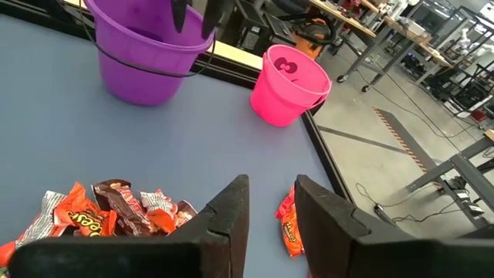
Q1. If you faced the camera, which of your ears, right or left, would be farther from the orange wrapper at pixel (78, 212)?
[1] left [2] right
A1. [1]

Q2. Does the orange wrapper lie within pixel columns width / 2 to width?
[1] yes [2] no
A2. [2]

